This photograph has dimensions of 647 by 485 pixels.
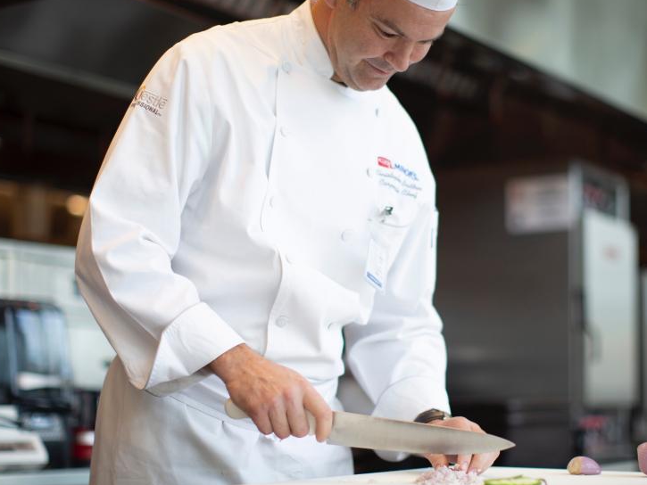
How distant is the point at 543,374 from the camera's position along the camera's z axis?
4.42m

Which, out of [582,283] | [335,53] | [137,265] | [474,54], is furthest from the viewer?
[582,283]

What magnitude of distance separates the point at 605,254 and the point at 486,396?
814 mm

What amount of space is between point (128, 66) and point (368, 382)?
6.08 ft

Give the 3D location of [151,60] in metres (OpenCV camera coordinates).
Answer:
(-0.55, -0.58, 3.34)

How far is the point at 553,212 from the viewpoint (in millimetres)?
4439

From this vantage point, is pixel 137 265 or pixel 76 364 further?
pixel 76 364

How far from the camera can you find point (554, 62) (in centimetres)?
318

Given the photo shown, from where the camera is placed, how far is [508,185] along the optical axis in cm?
463

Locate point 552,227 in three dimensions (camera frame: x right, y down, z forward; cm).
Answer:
(98, -6, 444)

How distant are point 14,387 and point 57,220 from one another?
67.4 inches

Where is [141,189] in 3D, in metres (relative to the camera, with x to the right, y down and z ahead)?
(-0.25, -0.07, 1.47)

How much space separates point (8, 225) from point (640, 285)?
335 cm

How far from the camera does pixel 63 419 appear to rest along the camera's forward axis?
2957mm

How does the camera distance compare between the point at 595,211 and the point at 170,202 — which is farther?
the point at 595,211

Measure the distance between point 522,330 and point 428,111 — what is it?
3.43 feet

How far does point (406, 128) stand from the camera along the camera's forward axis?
1868 mm

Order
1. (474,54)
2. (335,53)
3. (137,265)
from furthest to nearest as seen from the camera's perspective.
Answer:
(474,54), (335,53), (137,265)

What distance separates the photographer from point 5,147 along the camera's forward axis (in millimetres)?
3983

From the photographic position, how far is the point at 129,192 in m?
1.46

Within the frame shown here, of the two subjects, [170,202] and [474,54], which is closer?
[170,202]

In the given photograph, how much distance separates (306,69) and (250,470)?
2.10 ft

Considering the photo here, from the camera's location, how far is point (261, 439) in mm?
1540
